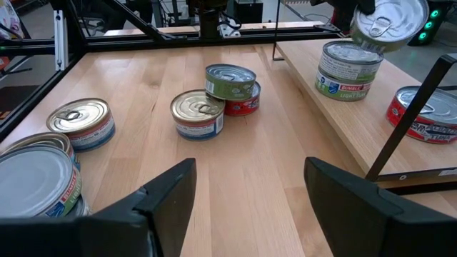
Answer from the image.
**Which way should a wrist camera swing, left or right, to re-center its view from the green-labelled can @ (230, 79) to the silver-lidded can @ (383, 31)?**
right

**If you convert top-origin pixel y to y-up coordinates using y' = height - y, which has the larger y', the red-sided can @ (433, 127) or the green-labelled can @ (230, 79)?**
the green-labelled can

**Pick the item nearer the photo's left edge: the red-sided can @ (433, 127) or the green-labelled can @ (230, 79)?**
the green-labelled can

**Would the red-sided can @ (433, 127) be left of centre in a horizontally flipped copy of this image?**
yes

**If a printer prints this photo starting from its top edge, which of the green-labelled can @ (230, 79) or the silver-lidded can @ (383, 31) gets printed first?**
the silver-lidded can

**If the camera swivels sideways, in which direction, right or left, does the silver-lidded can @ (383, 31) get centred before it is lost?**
right

